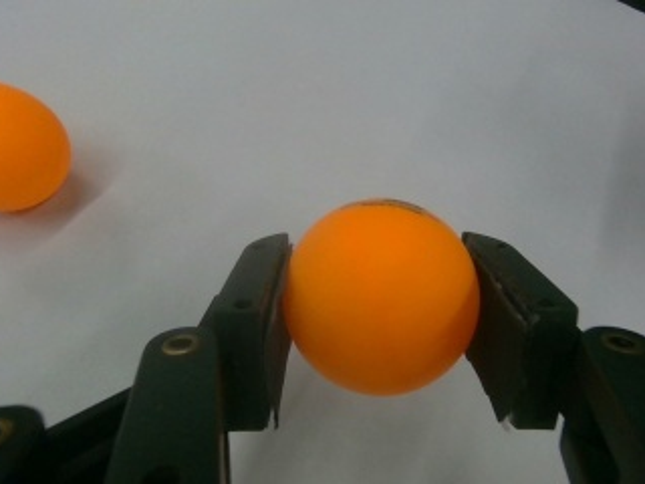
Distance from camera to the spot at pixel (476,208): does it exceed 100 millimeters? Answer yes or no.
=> Yes.
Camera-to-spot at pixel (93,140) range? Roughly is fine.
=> Around 173 millimeters.
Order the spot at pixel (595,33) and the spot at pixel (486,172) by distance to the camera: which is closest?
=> The spot at pixel (486,172).
